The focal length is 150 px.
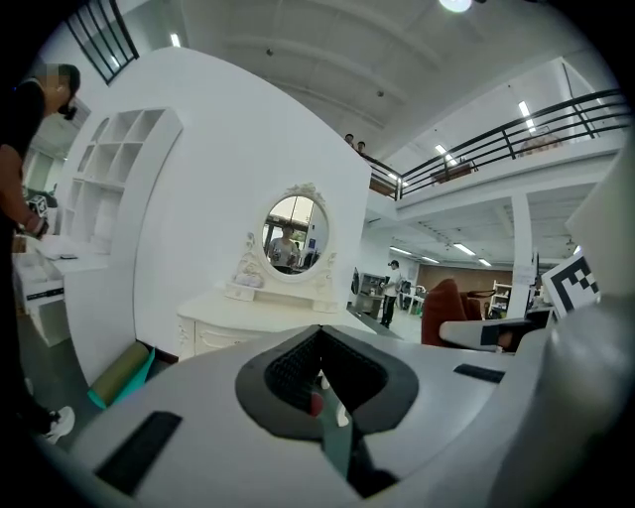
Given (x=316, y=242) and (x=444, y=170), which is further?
(x=444, y=170)

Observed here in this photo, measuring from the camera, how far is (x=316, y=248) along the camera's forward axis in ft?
3.511

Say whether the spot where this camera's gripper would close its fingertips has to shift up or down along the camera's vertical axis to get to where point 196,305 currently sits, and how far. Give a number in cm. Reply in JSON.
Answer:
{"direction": "down", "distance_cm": 19.5}

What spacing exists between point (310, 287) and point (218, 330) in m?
0.628

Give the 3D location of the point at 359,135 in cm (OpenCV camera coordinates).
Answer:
(113.7, -329.4, 350.8)

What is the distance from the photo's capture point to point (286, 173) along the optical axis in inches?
38.08

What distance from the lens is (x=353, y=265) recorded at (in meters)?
1.153

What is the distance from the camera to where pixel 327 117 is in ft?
10.648

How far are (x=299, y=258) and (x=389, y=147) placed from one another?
4.352 meters

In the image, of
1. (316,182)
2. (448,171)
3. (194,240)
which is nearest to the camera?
(194,240)

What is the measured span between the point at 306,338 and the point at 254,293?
83.6 cm

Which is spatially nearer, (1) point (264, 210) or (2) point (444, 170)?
(1) point (264, 210)

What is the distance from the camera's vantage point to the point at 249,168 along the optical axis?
89.6cm

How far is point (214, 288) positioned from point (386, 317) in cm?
345.7

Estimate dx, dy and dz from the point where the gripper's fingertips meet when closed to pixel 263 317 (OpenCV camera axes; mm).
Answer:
(-282, 265, 568)

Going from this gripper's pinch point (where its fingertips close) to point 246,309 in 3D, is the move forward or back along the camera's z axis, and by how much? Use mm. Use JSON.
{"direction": "forward", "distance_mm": 596}

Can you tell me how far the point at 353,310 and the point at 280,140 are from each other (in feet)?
11.668

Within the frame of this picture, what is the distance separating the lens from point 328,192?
1068 millimetres

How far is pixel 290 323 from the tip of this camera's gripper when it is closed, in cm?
65.9

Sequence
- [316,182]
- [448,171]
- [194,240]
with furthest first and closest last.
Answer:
1. [448,171]
2. [316,182]
3. [194,240]

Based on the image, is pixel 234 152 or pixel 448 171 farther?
pixel 448 171

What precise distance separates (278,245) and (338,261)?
1.469 feet

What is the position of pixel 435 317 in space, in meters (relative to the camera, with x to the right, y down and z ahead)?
(0.147, 0.082, 0.154)

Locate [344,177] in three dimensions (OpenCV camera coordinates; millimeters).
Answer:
(206, -608, 1124)

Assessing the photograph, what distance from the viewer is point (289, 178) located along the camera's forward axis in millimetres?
974

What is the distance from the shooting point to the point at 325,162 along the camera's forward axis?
3.500ft

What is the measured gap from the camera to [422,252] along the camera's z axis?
486.1 cm
